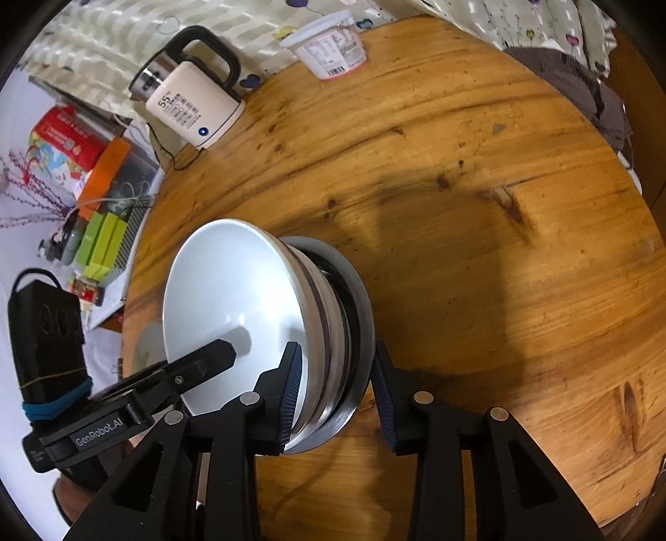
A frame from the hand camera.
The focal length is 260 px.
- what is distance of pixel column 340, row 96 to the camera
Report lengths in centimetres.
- I'd estimate 26.0 centimeters.
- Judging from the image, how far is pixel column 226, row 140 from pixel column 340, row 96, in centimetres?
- Just about 23.8 centimeters.
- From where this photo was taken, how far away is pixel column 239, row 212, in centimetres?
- Pixel column 239, row 212 sits about 27.1 centimeters away.
